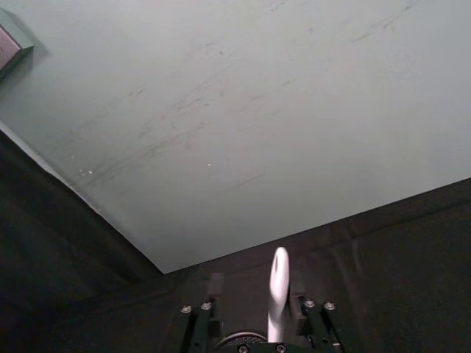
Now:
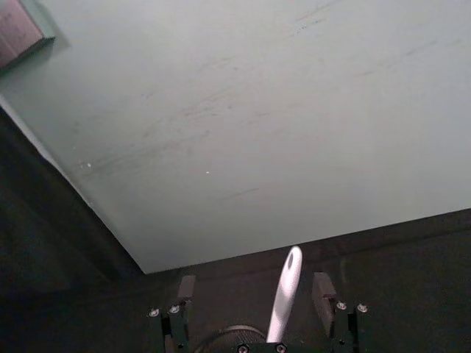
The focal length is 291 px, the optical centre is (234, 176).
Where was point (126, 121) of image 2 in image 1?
[119, 123]
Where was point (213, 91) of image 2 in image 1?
[201, 80]
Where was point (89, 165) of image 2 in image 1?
[90, 172]
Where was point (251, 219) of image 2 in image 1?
[260, 206]
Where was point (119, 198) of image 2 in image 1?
[125, 201]
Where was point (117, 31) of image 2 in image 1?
[94, 31]
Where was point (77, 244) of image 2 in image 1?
[91, 252]
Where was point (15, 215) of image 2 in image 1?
[25, 231]
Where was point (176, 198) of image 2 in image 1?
[182, 195]
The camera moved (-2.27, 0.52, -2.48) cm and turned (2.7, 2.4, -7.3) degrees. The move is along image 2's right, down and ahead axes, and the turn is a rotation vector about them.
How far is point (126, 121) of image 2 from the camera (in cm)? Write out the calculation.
In image 1: (119, 123)
Lens distortion: small
With the camera's turn undone = (119, 123) rotated by (-2.7, -2.4, 7.3) degrees = (113, 121)
Shift in x = 113 − 126 = -13 px
Pixels from centre = 113 − 234 = -121 px
Depth = (focal length × move right − pixels from centre × move ahead) / shift = (291 × (-2.27) − (-121) × (-2.48)) / (-13) = (-660.57 − 300.08) / (-13) = -960.65 / (-13) = 73.9 cm
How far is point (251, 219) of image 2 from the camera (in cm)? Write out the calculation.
In image 1: (260, 206)
Lens distortion: small
With the camera's turn undone = (260, 206) rotated by (-2.7, -2.4, 7.3) degrees = (243, 222)
Shift in x = 243 − 251 = -8 px, too small to triangulate
Depth ≈ 82.6 cm
